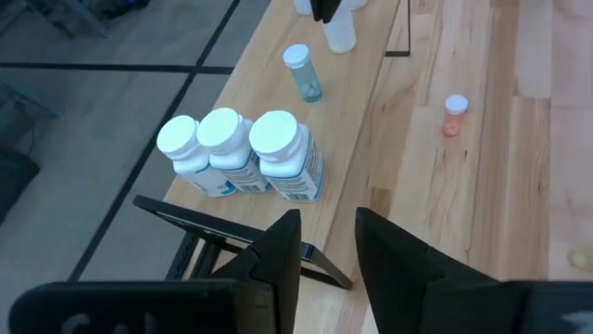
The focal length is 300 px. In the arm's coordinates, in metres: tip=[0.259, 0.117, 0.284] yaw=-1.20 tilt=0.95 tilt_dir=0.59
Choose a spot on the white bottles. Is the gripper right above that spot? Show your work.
White bottles: at (241, 152)
Going straight down, the gripper lands at: (383, 316)
Error right in the image ≈ -0.086 m
Error up in the image ≈ 0.104 m
Image right, in the arm's axes = (cos(yaw), sin(yaw)) = (cos(-1.20), sin(-1.20)) = (0.362, -0.932)
Image up, in the arm's axes = (-sin(yaw), cos(yaw)) = (0.932, 0.362)
Move = error right × image right + error up × image up = -0.086 × (0.362, -0.932) + 0.104 × (0.932, 0.362) = (0.066, 0.118) m
New position = tip + move = (0.259, 0.117) + (0.066, 0.118) = (0.325, 0.235) m
Length of the move = √(0.066² + 0.118²) = 0.135 m
Lined up (within 0.02 m)? 0.135 ≥ 0.02, so no
